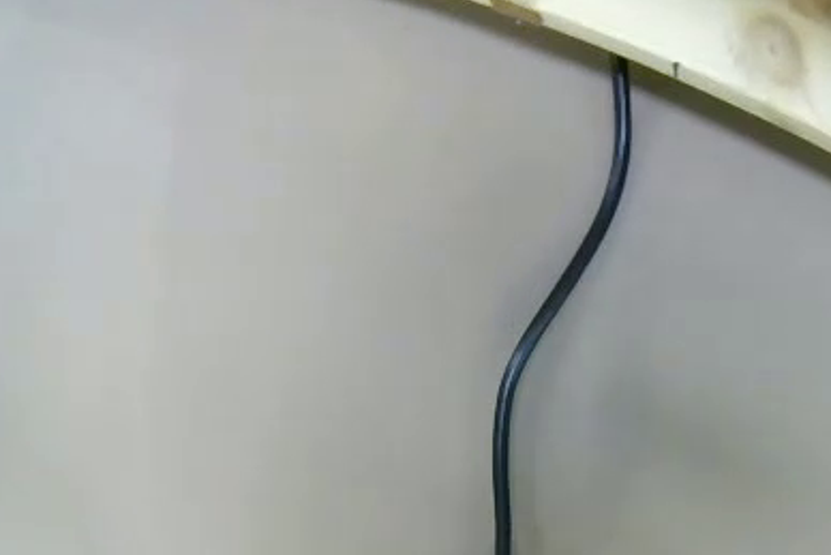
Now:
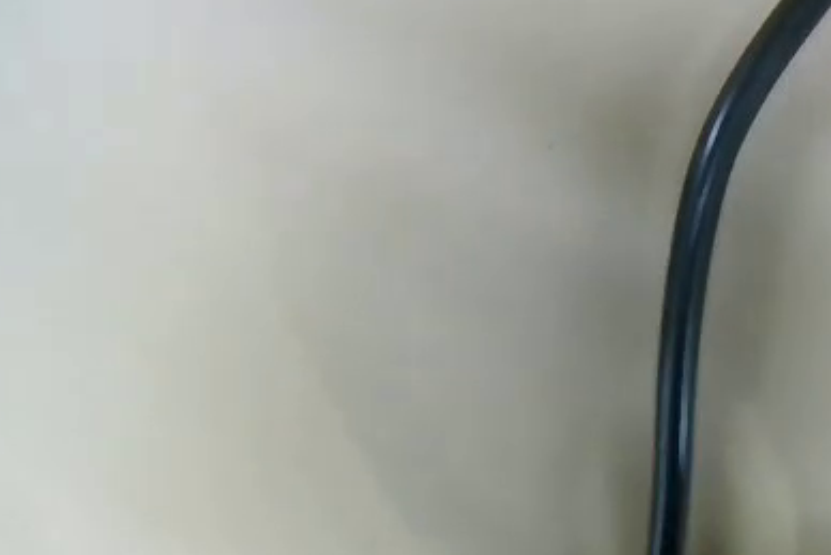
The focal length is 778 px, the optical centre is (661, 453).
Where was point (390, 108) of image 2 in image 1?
[393, 365]
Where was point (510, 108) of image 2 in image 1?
[440, 364]
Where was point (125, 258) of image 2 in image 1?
[271, 427]
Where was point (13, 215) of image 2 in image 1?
[204, 404]
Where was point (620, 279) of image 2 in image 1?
[486, 430]
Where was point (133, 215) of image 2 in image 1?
[276, 408]
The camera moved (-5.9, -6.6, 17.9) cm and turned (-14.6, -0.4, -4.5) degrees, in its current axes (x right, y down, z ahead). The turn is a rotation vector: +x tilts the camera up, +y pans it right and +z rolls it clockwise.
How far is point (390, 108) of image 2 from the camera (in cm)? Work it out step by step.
Same point in image 1: (393, 365)
Lens distortion: too large to triangulate
Depth: about 11.8 cm
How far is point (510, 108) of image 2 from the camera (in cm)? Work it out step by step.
Same point in image 1: (440, 364)
Lens distortion: too large to triangulate
Depth: about 11.7 cm
